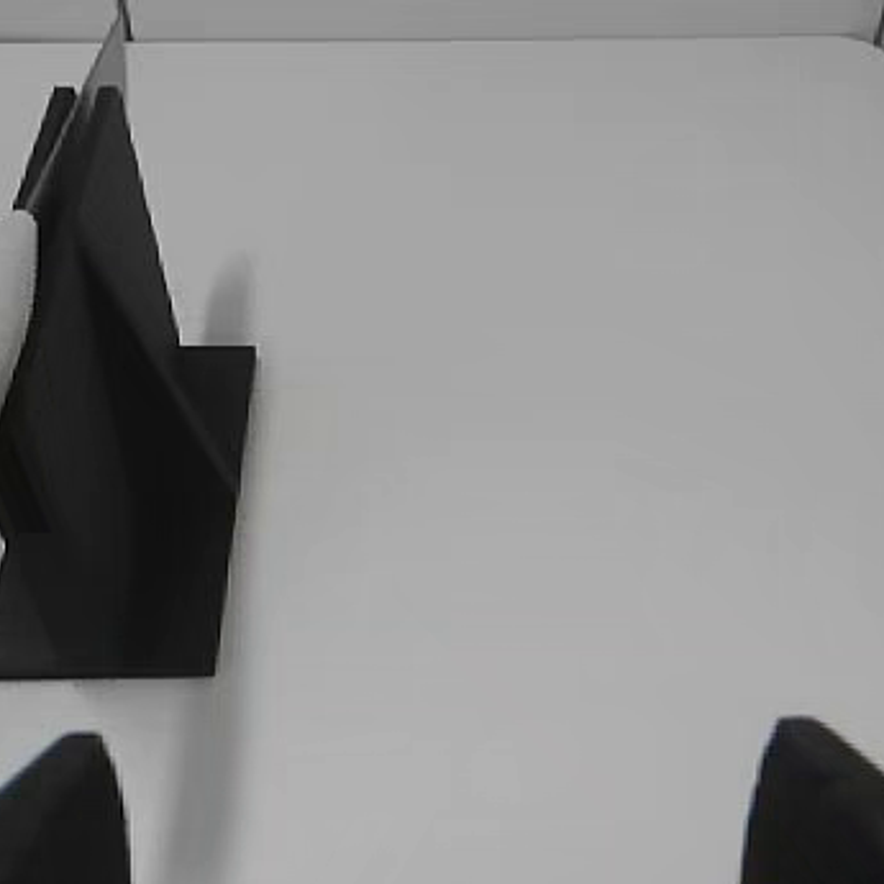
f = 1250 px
gap fingertips the black stand at (111, 472) = 11.8 inches.
